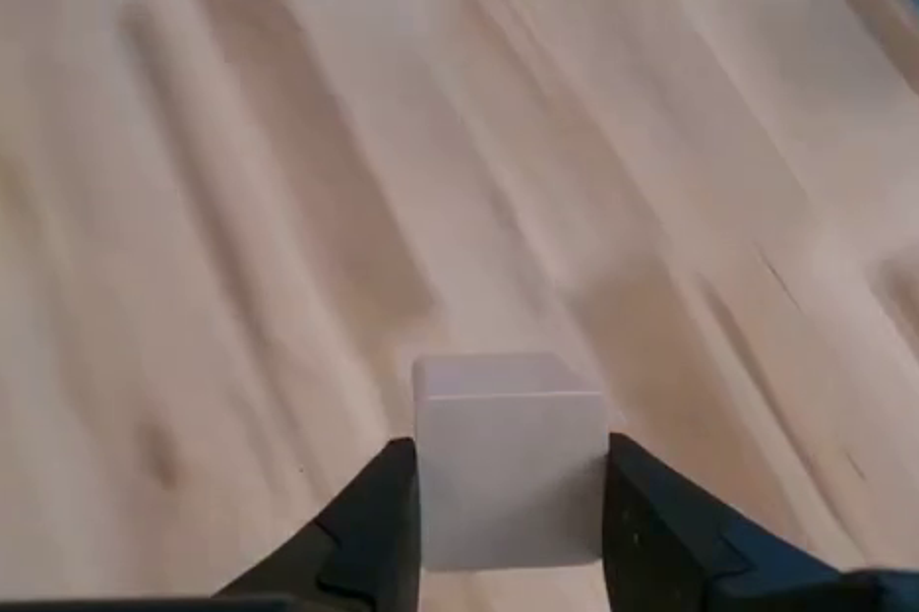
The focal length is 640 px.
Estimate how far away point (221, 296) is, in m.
0.287
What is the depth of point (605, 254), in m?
0.236
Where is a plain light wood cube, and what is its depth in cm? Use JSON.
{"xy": [510, 414], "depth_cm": 9.6}
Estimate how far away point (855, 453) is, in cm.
20.7
